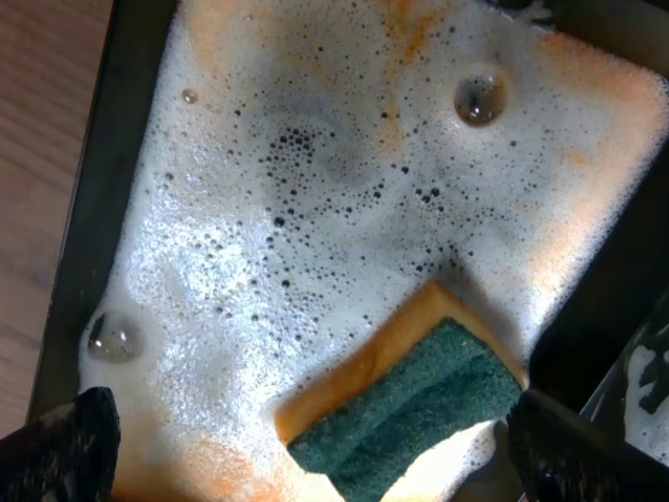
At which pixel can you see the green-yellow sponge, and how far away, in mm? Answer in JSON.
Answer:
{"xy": [414, 408], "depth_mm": 177}

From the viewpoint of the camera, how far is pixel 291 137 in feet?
0.549

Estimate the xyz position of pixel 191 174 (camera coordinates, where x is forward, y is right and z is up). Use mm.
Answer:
(169, -54, 29)

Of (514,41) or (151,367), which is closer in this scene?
(514,41)

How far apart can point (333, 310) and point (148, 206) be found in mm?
84

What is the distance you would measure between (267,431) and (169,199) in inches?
4.47

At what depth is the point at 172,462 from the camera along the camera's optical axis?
0.704 feet

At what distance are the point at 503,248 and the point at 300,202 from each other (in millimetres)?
82

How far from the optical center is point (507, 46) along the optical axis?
15.9 cm

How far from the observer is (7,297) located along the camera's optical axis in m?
0.191

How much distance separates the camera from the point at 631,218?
0.592 ft

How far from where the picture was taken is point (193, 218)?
0.175 m

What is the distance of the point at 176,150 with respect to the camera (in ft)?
0.545

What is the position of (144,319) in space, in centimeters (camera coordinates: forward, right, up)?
(18.8, -7.9, -2.8)

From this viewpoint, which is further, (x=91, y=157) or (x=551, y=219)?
(x=551, y=219)

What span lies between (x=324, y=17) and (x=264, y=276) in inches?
3.81

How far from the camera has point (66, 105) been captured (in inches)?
6.52

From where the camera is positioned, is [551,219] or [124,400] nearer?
[551,219]

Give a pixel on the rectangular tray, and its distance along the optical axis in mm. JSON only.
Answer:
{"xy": [325, 181], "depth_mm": 173}
